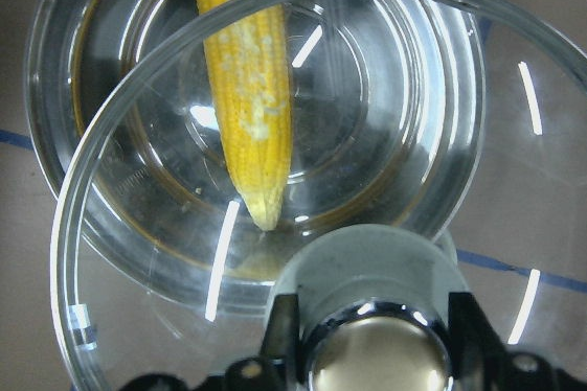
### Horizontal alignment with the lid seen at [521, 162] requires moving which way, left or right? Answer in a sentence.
For alignment with the lid seen at [521, 162], the direction of travel is right.

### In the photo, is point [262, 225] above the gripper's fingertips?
Yes.

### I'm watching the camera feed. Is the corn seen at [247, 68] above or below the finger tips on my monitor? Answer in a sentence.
The corn seen at [247, 68] appears above the finger tips in the photo.

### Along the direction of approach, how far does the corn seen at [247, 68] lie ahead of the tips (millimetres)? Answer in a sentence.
Moving straight along its axis, the tool tip reaches the level of the corn seen at [247, 68] after 138 mm.

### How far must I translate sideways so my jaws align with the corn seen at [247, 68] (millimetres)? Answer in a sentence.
The lateral move that lines the hand up with the corn seen at [247, 68] is 66 mm to the left.

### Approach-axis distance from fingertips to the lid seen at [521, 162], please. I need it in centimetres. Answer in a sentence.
Projected onto the approach axis, the distance from the fingertips to the lid seen at [521, 162] comes to 25.1 cm.

